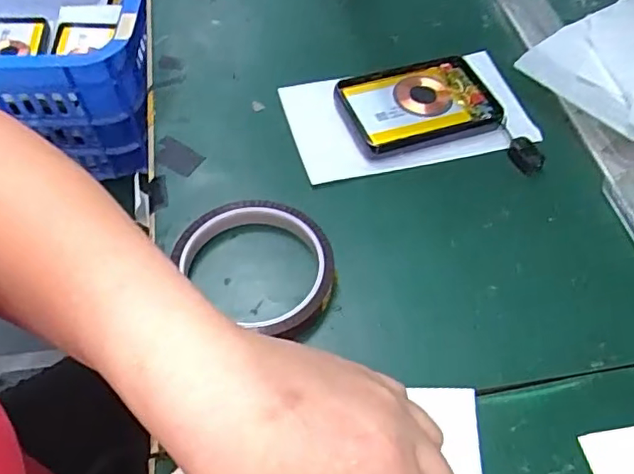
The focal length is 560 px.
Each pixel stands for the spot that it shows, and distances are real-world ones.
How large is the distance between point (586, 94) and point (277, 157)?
21.8cm

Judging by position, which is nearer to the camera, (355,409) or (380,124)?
(355,409)

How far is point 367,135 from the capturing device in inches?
14.98

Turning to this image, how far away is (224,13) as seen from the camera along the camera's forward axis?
18.82 inches

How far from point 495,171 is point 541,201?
0.036 meters

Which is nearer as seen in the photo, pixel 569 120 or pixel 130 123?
pixel 569 120

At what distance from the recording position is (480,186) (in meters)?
0.372

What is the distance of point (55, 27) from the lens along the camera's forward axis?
637mm

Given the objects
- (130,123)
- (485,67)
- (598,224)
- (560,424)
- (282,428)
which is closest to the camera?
(282,428)

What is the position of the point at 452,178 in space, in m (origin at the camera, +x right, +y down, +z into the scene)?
(0.091, -0.039, 0.378)

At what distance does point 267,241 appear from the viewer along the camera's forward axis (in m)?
0.349

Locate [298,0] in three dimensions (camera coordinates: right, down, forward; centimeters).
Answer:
(-1.6, -20.6, 48.7)

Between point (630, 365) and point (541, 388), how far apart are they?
5.2cm

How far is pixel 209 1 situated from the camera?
48.8 centimetres

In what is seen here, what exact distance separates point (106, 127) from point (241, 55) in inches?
8.52

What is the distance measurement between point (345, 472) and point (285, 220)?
0.599 ft

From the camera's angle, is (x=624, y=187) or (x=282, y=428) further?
(x=624, y=187)

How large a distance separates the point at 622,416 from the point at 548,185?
15.5cm

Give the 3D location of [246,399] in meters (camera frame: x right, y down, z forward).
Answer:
(-0.025, 0.057, 0.197)

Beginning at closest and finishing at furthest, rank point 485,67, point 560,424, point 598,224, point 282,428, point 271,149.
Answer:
point 282,428 < point 560,424 < point 598,224 < point 271,149 < point 485,67

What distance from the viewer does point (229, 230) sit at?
0.350 m

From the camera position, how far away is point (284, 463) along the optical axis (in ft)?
0.618

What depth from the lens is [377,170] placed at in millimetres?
379
